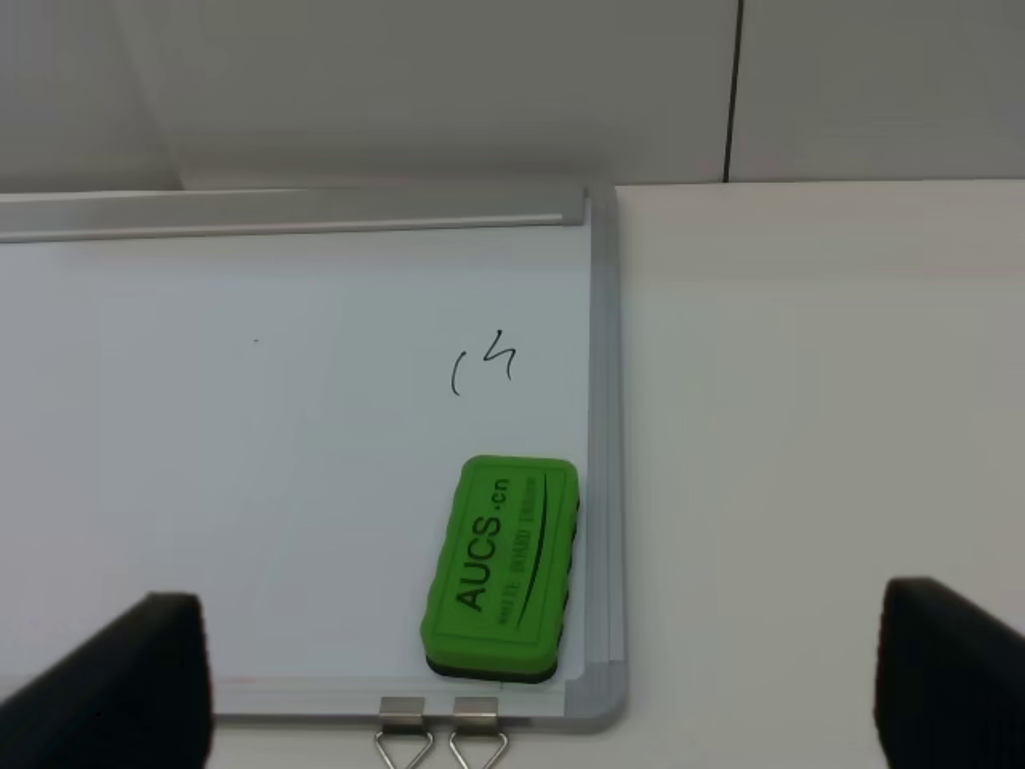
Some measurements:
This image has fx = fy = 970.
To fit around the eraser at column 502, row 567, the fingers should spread 5.7 cm.
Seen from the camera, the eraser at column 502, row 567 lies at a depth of 41.9 cm.
